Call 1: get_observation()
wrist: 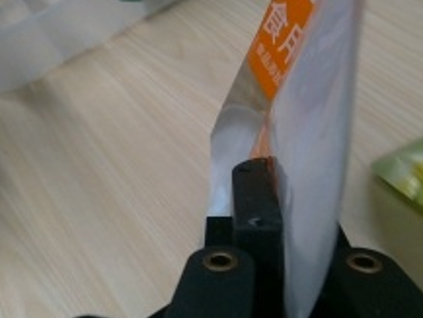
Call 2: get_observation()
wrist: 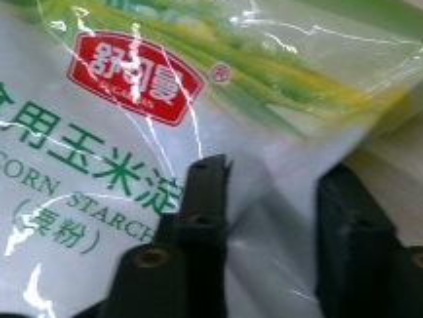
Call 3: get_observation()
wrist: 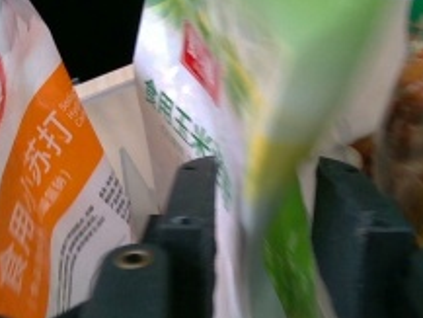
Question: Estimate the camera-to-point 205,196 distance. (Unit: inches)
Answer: Around 3.4 in.

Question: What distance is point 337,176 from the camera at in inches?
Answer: I'd estimate 3.6 in.

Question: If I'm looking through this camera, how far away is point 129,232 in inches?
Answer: The camera is 7.3 in from point 129,232.

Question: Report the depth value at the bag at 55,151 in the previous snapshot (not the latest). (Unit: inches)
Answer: Its depth is about 5.1 in.

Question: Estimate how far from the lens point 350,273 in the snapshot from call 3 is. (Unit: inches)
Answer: The camera is 3.0 in from point 350,273 in the snapshot from call 3.

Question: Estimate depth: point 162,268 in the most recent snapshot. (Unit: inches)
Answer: Estimated at 2.6 in.

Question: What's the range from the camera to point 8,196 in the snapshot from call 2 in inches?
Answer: The camera is 5.1 in from point 8,196 in the snapshot from call 2.

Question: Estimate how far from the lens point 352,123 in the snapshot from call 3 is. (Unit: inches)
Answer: Estimated at 10.2 in.

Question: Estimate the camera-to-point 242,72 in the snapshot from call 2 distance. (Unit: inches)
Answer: I'd say 4.3 in.

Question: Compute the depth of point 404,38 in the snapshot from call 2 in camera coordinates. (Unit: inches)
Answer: About 3.6 in from the camera.

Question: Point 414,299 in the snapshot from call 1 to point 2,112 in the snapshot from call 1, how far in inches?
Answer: 12.6 in or so.

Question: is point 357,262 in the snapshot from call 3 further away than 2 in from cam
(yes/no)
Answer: yes

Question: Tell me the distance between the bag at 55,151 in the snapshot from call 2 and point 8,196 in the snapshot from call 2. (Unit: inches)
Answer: About 0.8 in, straight-line.

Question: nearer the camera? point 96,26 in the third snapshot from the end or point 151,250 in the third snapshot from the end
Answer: Looks like point 151,250 in the third snapshot from the end.

